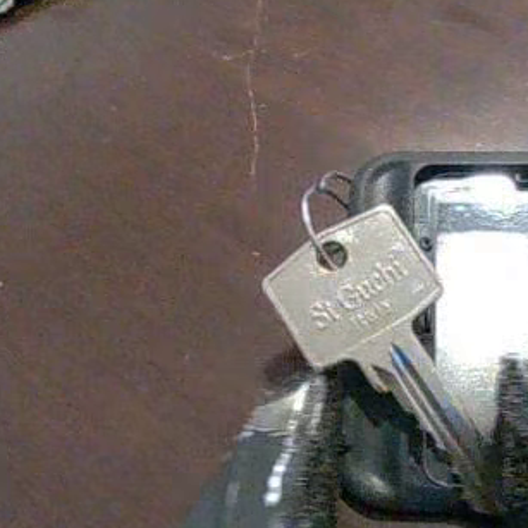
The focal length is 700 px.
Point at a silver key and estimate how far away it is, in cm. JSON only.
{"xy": [349, 312], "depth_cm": 11.0}
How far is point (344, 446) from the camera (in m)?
0.114
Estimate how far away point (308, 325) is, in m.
0.110
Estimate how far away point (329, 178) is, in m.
0.151
